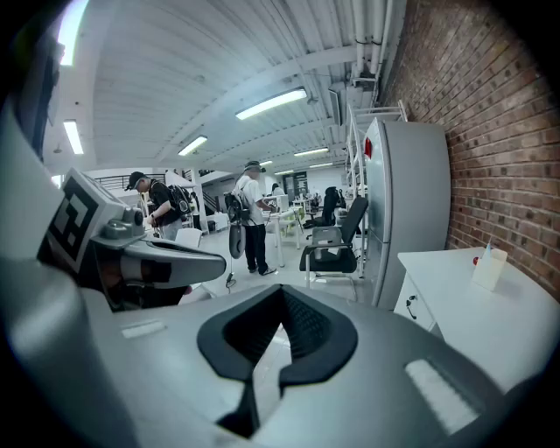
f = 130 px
how far is it the spot at pixel <304, 257> to the spot at pixel <255, 232>
Report lengths in m. No need to be exact. Answer in JSON.
=> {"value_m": 0.7}
From where this photo was taken, how far away is the spot at pixel <382, 132>, in m? No need to be exact. Answer in JSON.
=> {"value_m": 0.6}
What depth does the camera see the spot at pixel <249, 220> at, in m? No need to be exact. Answer in JSON.
=> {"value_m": 1.6}
Compute the depth difference, the spot at pixel <228, 156> minus the spot at pixel <304, 257>. Report lengths in m. No need to be exact. Answer in JSON.
=> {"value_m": 2.8}
In terms of depth, which comes first from the camera: the spot at pixel <255, 232> or the spot at pixel <283, 164>? Answer in JSON.
=> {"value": "spot at pixel <255, 232>"}
how far away is the spot at pixel <229, 161> from the camera in this shot
Report lengths in m. No need to be exact. Answer in JSON.
=> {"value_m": 4.2}
